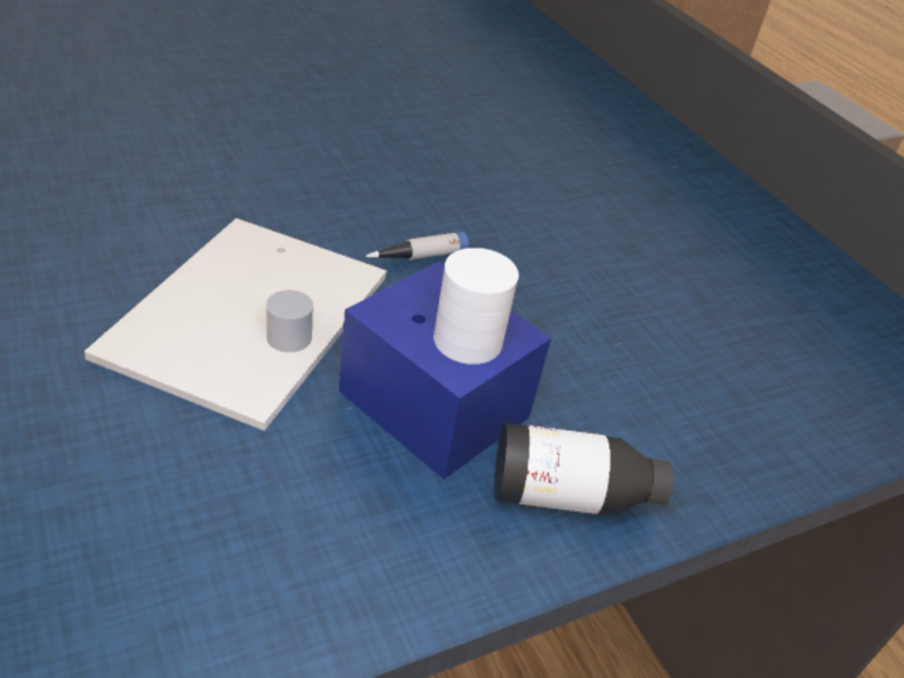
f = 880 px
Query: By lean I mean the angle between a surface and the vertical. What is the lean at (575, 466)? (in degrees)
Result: ~54°.
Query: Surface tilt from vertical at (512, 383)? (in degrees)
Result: ~0°.
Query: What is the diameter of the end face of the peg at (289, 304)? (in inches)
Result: ~1.4 inches.
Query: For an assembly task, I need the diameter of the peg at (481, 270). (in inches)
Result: ~1.8 inches.
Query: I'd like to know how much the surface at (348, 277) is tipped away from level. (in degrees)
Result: ~0°.
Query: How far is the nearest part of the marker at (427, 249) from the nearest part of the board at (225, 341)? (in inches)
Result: ~0.3 inches.
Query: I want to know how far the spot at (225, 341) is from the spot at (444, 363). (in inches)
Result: ~7.5 inches.
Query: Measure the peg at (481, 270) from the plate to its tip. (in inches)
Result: ~2.3 inches.
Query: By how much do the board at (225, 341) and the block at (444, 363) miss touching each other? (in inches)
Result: ~1.1 inches.
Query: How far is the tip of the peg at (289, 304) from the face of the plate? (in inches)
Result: ~1.3 inches.
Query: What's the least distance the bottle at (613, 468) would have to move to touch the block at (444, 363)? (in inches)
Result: ~0.4 inches.
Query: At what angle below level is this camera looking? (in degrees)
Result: ~41°.
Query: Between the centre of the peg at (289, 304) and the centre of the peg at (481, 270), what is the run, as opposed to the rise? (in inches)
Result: ~5.6 inches.
